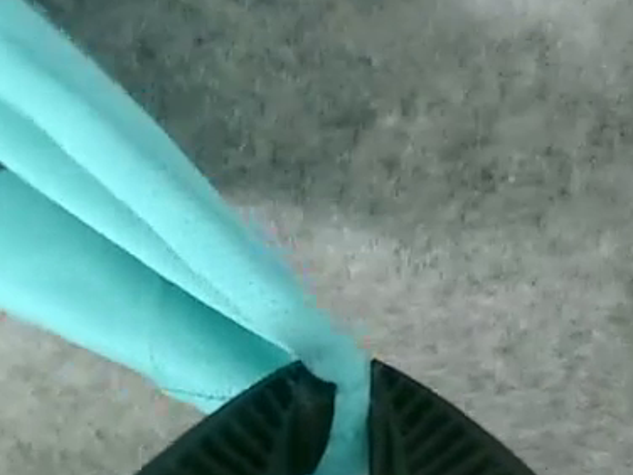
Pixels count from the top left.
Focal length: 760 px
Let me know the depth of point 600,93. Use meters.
~0.176 meters.
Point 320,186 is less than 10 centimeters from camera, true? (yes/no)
No.
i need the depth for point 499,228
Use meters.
~0.192 meters.
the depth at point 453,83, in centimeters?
~18.0 centimeters.
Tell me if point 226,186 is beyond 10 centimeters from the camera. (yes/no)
Yes.
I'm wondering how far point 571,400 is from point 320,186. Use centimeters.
~9.4 centimeters.
